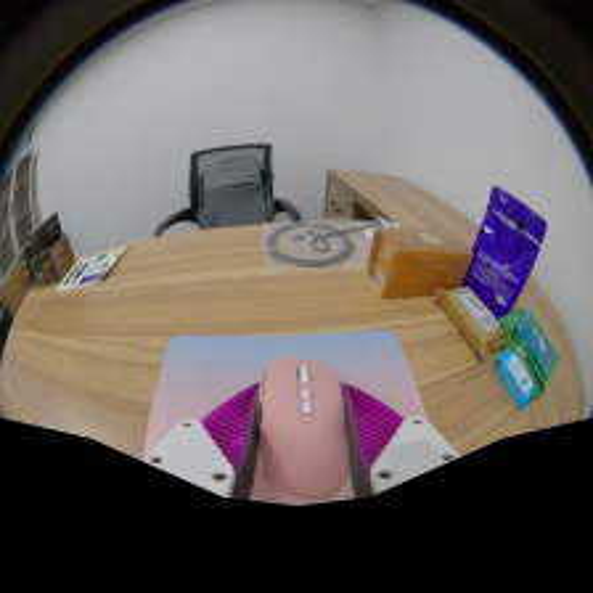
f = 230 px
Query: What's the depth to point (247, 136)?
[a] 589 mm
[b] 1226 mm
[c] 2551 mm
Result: [b]
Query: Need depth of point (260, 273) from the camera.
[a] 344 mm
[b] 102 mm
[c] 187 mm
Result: [a]
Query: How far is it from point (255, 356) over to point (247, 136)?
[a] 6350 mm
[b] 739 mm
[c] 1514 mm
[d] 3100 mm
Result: [c]
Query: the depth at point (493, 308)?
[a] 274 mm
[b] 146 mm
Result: [a]
